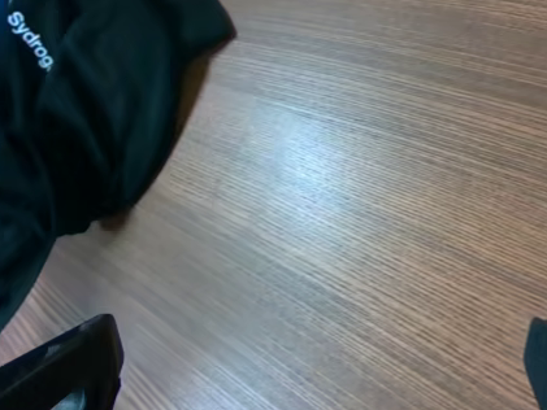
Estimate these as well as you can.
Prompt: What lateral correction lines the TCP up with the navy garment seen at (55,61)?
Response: Roughly 23.9 cm left for the navy garment seen at (55,61).

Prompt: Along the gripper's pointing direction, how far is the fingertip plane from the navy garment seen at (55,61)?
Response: The navy garment seen at (55,61) is 29.4 cm ahead.

